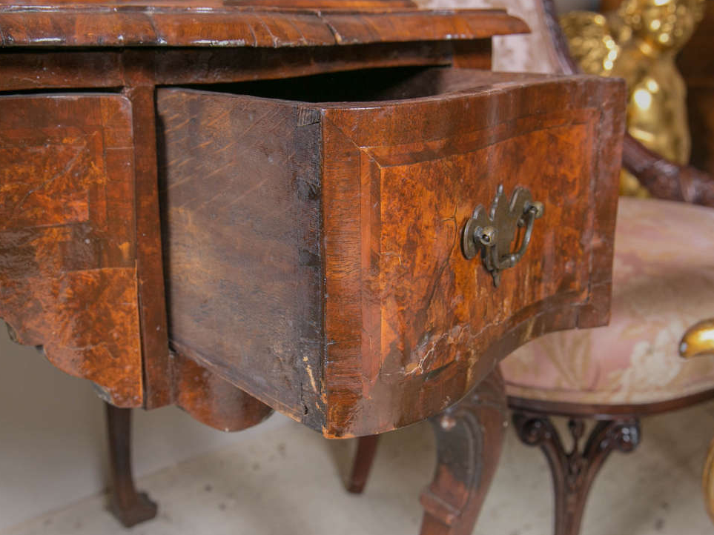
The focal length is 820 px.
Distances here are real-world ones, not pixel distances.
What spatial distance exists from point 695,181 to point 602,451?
18.9 inches

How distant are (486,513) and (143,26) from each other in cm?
101

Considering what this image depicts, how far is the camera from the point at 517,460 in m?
1.43

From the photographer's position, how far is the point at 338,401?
0.43 m

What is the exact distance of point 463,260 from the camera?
0.47m

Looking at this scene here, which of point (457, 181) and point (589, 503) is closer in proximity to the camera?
point (457, 181)

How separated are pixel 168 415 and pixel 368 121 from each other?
3.45ft

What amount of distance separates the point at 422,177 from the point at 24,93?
227 mm

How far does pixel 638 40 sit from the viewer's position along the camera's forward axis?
5.19 feet

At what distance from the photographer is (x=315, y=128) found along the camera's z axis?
0.39 metres

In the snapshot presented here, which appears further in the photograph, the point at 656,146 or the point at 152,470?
the point at 656,146

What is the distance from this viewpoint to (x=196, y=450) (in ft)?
4.56

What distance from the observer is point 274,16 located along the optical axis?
0.50 metres

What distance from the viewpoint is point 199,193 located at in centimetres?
48

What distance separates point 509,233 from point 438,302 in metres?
0.08

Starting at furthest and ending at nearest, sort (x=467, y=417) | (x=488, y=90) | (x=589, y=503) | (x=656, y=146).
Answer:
(x=656, y=146) > (x=589, y=503) > (x=467, y=417) > (x=488, y=90)

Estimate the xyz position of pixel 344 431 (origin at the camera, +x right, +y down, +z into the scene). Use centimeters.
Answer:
(-1, 9, 43)

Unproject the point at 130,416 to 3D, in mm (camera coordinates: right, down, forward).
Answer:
(-316, 207, 1133)

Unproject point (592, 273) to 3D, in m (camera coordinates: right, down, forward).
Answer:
(0.18, 0.00, 0.62)

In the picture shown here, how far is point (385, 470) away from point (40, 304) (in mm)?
976

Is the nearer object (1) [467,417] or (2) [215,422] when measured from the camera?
(2) [215,422]

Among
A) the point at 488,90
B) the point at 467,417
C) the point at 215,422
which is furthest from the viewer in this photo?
the point at 467,417

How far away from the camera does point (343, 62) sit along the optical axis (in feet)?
1.93
